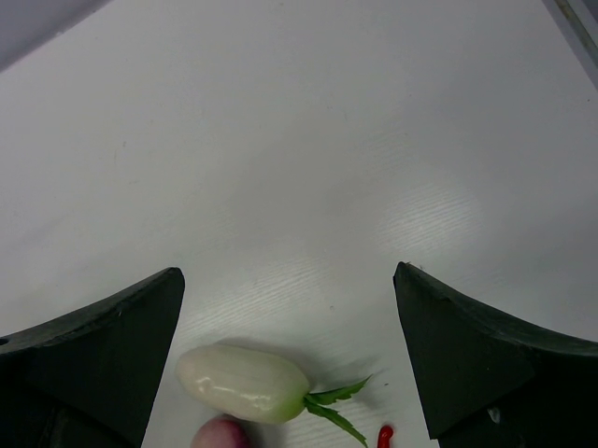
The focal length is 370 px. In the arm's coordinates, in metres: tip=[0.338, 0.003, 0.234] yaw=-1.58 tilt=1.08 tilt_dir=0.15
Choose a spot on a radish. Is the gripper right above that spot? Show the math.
Radish: at (252, 385)
Where the gripper would land: (358, 285)
Error right in the picture ≈ -0.086 m
Error up in the picture ≈ -0.083 m
Picture right, in the arm's axes = (cos(yaw), sin(yaw)) = (cos(-1.58), sin(-1.58)) = (-0.009, -1.000)
Picture up, in the arm's axes = (-sin(yaw), cos(yaw)) = (1.000, -0.009)
Move = error right * picture right + error up * picture up = -0.086 * (-0.009, -1.000) + (-0.083) * (1.000, -0.009) = (-0.082, 0.087) m
Goal = tip + move = (0.338, 0.003) + (-0.082, 0.087) = (0.256, 0.090) m
Length of the move = sqrt((-0.082)^2 + 0.087^2) = 0.120 m
Lined up (within 0.02 m)? 0.120 >= 0.02, so no
